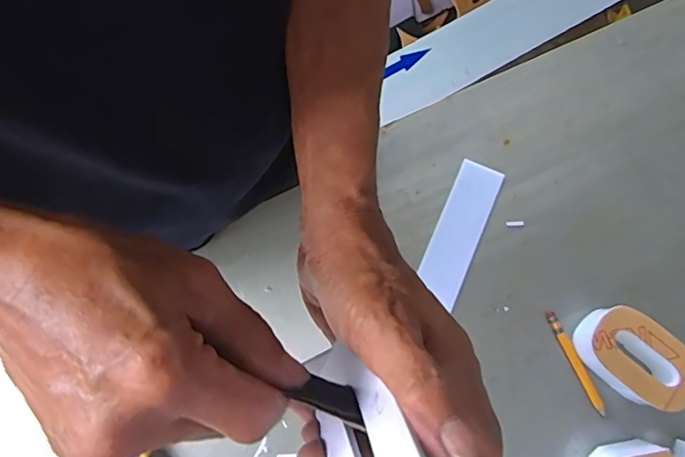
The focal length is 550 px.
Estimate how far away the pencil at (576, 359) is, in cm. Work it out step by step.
Opposite edges: (548, 310), (604, 415)
Actual size parallel to the image plane ≈ 9.8 cm
Apparent size = √((604 - 548)² + (415 - 310)²) = 119 px
Distance from the camera = focal length × actual size / apparent size = 550 × 9.8 / 119 = 45.3 cm
